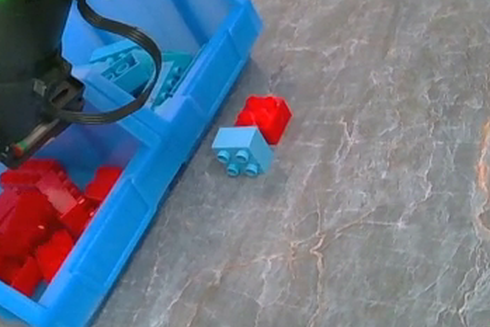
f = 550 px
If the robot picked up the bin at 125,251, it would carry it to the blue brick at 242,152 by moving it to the right in the frame.
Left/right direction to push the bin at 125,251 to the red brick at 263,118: right.
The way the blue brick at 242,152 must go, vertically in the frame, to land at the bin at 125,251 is down.
